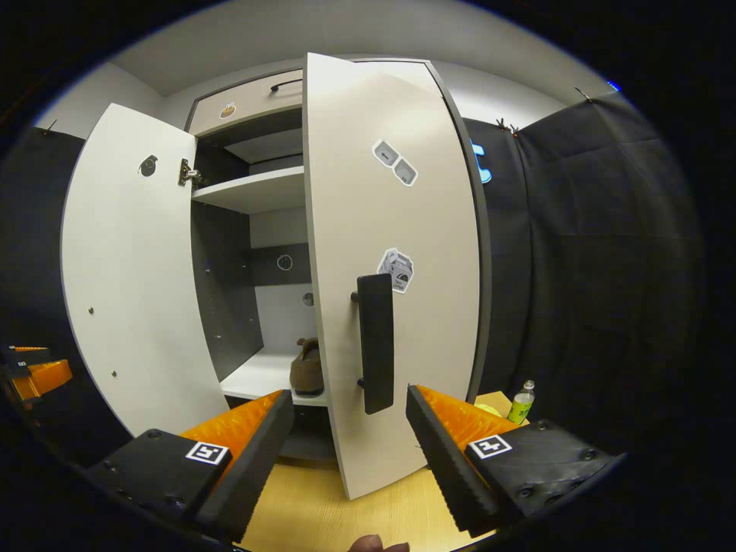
Q: What depth does the camera see the point at (x=396, y=197) at (cm)?
A: Approximately 29.2 cm.
Q: Please report the distance between the lens and the point at (x=442, y=284). Answer in cm.
A: Close to 33.0 cm.
Q: What's the camera depth reading for the point at (x=464, y=281) (cm)?
A: I'd estimate 34.6 cm.
Q: Find the depth of the point at (x=453, y=120). Answer in cm.
A: The depth is 33.2 cm.
